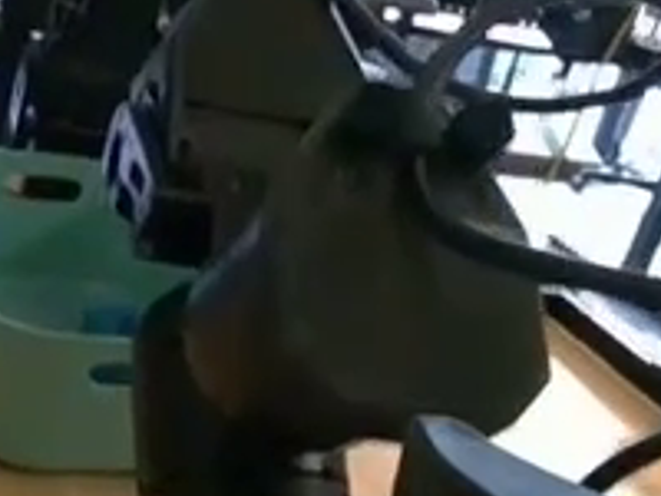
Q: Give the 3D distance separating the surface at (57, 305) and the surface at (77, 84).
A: 12.5 cm
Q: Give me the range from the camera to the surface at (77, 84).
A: 58.7 cm
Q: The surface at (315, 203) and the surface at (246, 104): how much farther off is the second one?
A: 8.4 cm
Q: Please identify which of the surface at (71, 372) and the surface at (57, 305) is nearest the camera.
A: The surface at (71, 372)
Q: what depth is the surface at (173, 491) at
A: 25.4 cm
